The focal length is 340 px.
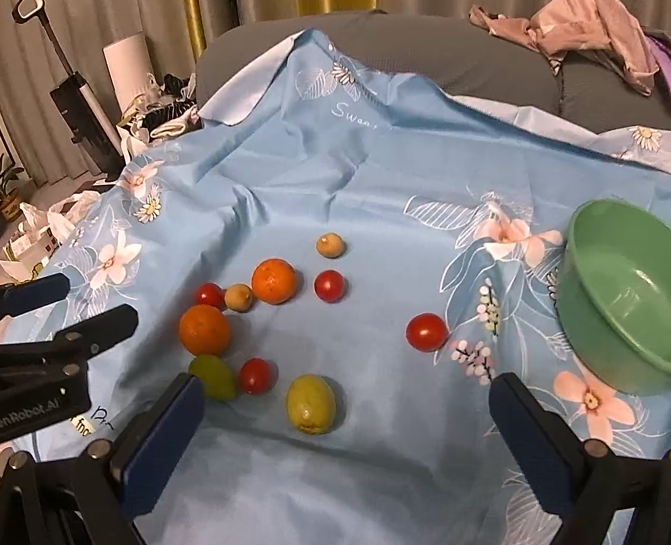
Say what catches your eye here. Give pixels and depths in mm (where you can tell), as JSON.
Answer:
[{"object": "grey sofa", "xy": [405, 44], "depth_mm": 508}, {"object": "vacuum", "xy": [72, 100]}, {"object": "empty green bowl", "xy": [644, 299], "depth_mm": 256}]

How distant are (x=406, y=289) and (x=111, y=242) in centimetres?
39.5

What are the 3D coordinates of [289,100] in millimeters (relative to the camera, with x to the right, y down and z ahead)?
(-85, -309, 554)

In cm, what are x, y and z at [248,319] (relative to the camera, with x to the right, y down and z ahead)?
(-8.1, 4.4, 31.0)

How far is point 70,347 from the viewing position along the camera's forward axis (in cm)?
10.9

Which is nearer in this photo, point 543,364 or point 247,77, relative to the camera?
point 543,364

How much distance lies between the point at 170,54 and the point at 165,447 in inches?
55.62

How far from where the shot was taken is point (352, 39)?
523 mm

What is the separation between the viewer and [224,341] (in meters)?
0.274

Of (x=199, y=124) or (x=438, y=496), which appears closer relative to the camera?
(x=438, y=496)

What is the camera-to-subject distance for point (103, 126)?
1.101 meters

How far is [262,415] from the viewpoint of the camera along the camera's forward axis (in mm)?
244

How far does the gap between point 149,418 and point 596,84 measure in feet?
2.378

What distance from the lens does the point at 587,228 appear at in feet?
0.904

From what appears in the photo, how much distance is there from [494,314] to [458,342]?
36mm

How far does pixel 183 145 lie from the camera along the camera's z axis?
1.910 feet

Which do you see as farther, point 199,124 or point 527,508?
point 199,124

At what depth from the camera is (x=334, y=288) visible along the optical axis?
307 millimetres
